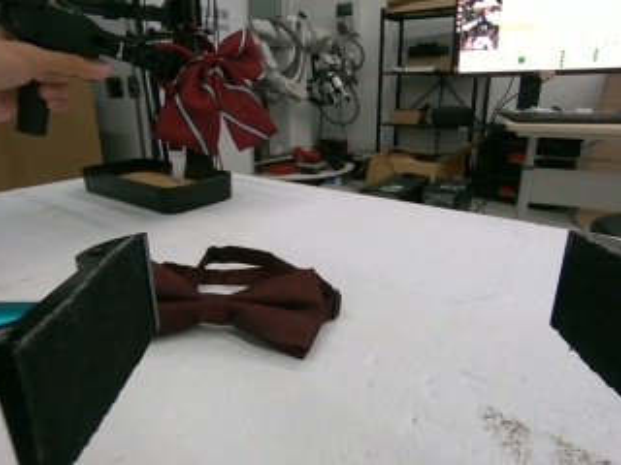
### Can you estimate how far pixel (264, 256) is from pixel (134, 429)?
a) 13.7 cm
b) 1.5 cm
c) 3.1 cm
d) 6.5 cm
a)

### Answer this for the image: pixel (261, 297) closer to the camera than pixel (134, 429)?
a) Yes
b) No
b)

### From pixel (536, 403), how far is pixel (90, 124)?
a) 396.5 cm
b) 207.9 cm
b)

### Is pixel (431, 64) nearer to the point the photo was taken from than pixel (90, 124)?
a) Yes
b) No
b)

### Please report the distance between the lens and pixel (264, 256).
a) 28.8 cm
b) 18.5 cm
a)

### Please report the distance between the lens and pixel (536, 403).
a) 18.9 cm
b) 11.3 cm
a)

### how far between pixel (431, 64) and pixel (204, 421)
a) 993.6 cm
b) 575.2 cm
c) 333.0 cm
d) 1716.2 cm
c)

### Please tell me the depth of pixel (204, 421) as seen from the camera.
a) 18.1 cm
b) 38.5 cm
a)

